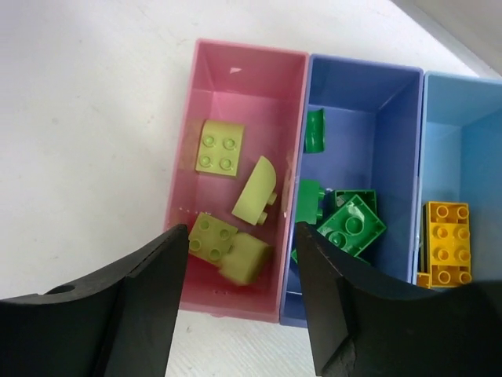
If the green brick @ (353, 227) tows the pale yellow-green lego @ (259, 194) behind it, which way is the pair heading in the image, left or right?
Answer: Right.
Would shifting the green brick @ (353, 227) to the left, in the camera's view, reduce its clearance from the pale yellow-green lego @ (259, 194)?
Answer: Yes.
